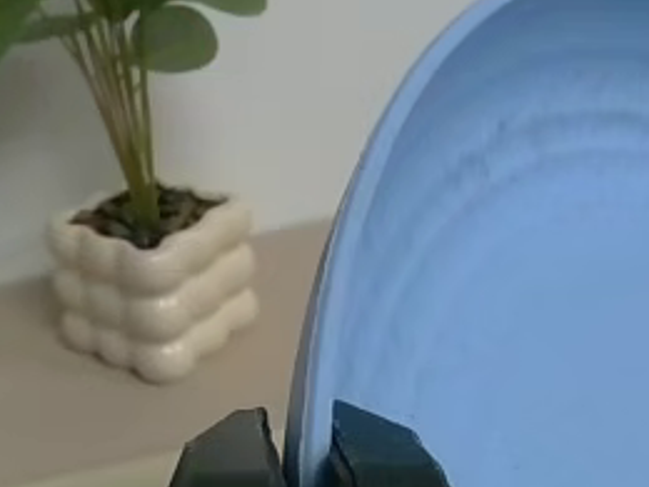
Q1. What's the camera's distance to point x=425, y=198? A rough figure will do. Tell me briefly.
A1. Looks like 14 centimetres.

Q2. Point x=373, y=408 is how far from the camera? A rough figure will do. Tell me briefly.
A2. Looks like 12 centimetres.

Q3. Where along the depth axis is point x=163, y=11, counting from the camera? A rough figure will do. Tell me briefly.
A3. About 48 centimetres.

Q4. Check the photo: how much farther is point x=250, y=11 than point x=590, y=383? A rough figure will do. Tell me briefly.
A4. That's about 31 centimetres.

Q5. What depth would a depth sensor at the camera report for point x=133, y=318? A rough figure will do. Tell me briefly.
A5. The depth is 50 centimetres.

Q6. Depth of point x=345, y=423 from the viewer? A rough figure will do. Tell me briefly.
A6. That's 9 centimetres.

